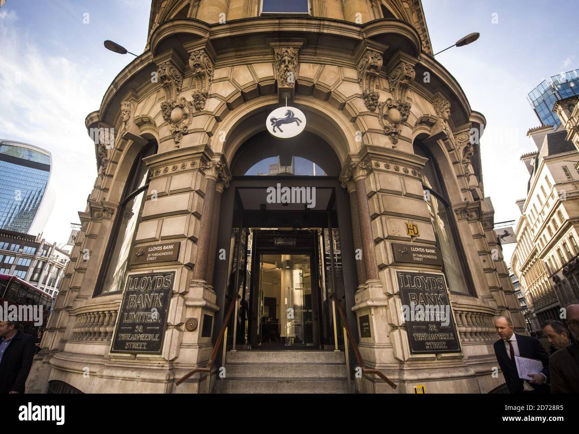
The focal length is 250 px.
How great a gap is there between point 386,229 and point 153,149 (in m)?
8.66

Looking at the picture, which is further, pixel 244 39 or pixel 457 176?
pixel 457 176

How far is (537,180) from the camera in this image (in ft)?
147

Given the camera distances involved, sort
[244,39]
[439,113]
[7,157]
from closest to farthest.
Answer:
[244,39] < [439,113] < [7,157]

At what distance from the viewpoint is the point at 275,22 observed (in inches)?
298

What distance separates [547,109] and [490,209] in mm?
83976

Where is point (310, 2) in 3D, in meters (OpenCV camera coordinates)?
(0.83, -8.25, 9.78)

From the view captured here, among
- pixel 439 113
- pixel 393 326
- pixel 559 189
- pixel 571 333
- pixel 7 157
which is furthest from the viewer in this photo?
pixel 7 157

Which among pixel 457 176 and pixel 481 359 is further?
pixel 457 176

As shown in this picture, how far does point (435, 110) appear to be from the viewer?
31.1 ft

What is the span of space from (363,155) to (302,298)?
23.3ft

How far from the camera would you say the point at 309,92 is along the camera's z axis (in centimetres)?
792

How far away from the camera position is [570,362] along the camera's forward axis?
8.78ft

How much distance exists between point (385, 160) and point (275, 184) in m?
3.29

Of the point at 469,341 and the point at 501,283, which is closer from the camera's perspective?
the point at 469,341

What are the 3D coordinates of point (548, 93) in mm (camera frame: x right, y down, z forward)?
(67542, -32225, 65671)

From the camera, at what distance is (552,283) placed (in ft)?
147

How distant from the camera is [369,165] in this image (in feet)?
22.2

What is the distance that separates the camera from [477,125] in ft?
40.2

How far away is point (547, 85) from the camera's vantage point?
2605 inches

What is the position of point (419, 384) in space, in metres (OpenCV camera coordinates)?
(2.48, 3.19, 4.82)

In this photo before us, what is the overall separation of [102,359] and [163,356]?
203cm

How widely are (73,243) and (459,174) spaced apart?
719 inches
